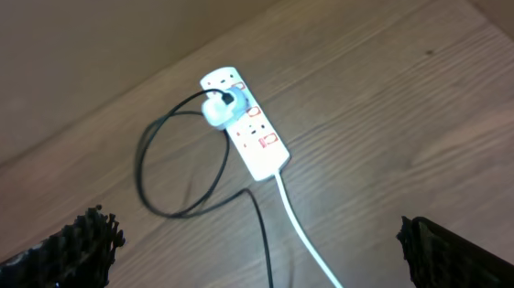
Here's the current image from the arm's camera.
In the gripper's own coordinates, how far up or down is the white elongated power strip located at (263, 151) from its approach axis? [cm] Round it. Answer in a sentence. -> Go 16 cm down.
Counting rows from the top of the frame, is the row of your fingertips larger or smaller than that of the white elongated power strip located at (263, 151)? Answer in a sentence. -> The row number is larger for the fingertips.
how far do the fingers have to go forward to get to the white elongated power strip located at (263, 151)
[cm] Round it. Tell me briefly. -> Something like 33 cm.
